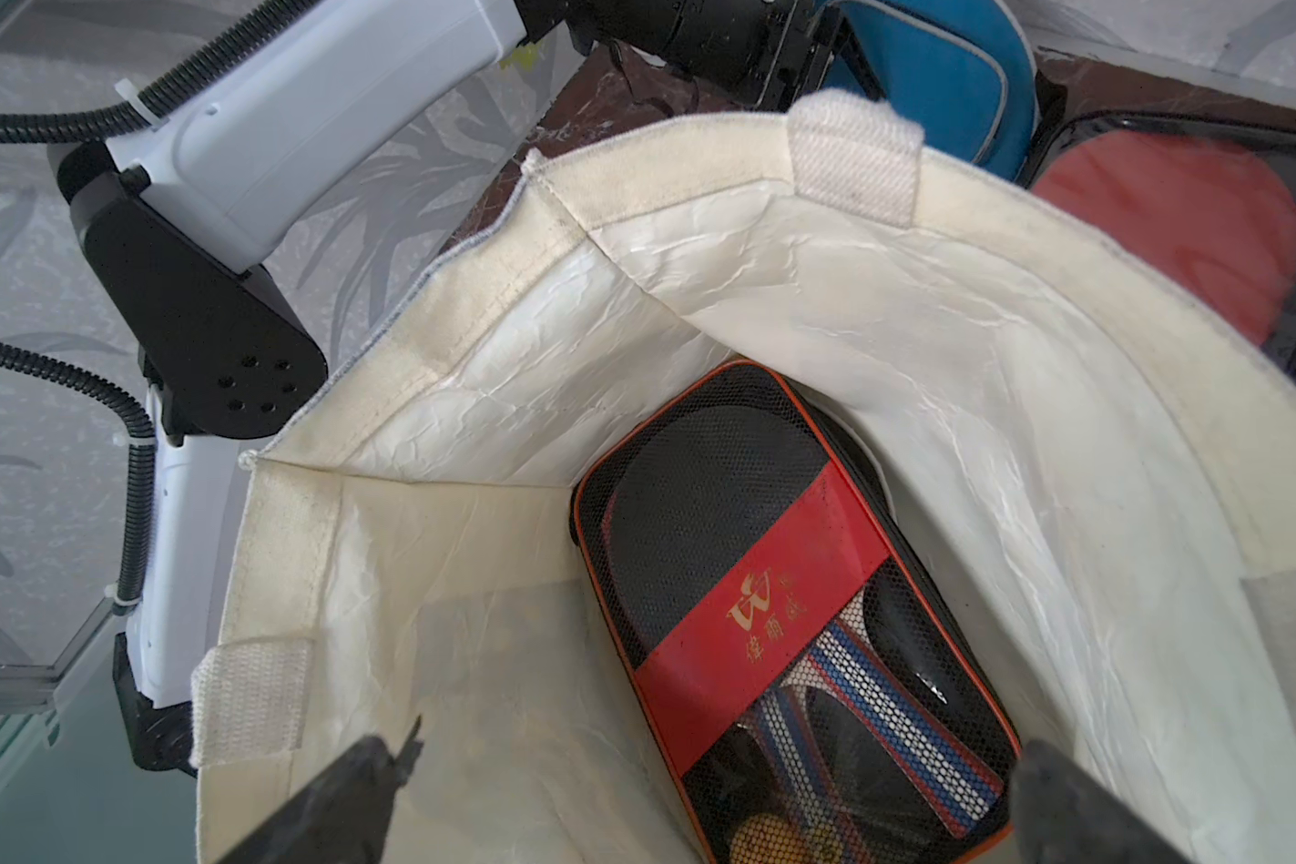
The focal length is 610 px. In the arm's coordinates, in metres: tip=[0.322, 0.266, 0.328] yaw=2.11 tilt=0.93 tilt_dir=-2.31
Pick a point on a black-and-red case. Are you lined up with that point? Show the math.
Black-and-red case: at (834, 731)
Spot straight below the gripper: (876, 723)
Error right in the image ≈ -0.021 m
Error up in the image ≈ -0.004 m
Image right, in the arm's axes = (cos(yaw), sin(yaw)) = (cos(2.11), sin(2.11)) = (-0.513, 0.858)
Image up, in the arm's axes = (-sin(yaw), cos(yaw)) = (-0.858, -0.513)
Move = error right * image right + error up * image up = -0.021 * (-0.513, 0.858) + (-0.004) * (-0.858, -0.513) = (0.014, -0.016) m
Goal = tip + move = (0.322, 0.266) + (0.014, -0.016) = (0.336, 0.250) m
Length of the move = sqrt(0.014^2 + (-0.016)^2) = 0.021 m
Lined up (within 0.02 m)? 0.021 >= 0.02, so no
